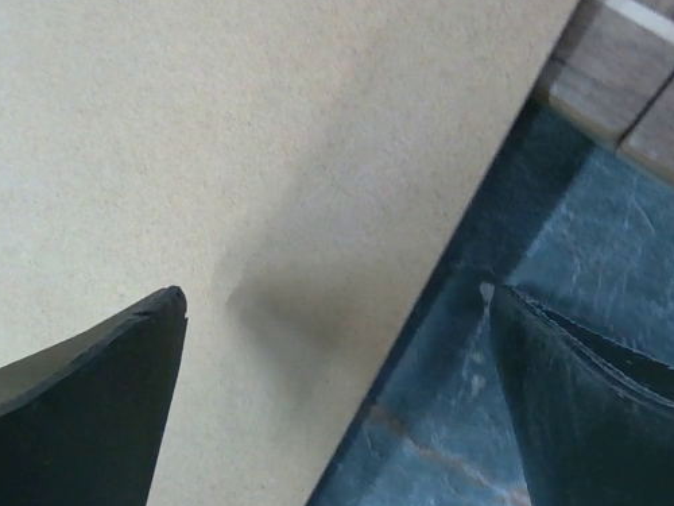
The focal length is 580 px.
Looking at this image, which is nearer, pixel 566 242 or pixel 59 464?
pixel 59 464

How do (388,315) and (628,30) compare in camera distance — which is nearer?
(628,30)

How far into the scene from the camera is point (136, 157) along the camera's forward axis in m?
0.174

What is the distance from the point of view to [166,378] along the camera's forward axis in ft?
0.442

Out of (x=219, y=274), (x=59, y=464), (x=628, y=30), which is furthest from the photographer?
(x=219, y=274)

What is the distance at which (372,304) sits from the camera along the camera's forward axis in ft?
0.466

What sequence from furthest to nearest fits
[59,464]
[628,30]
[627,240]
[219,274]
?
1. [219,274]
2. [627,240]
3. [628,30]
4. [59,464]

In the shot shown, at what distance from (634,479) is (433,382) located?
8.7 centimetres

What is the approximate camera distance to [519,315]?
0.126 meters

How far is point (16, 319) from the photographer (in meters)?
0.215

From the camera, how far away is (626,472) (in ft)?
0.262

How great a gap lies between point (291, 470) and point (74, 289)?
0.314ft

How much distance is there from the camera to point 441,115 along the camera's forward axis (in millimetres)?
127

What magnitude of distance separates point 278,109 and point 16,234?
121 millimetres

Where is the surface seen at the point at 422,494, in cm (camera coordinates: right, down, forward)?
(2.4, 6.9, 16.8)

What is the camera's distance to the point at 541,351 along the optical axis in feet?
0.369

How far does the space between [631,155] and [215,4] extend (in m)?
0.109

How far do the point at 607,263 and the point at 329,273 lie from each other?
0.223 feet

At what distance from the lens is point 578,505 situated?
9.6 centimetres

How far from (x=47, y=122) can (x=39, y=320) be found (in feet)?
0.230

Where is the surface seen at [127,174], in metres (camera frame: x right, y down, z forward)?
(-0.064, -0.024, 0.177)

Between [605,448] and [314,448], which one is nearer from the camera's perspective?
[605,448]

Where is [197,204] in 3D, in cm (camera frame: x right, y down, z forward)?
(-3.9, -1.4, 16.4)
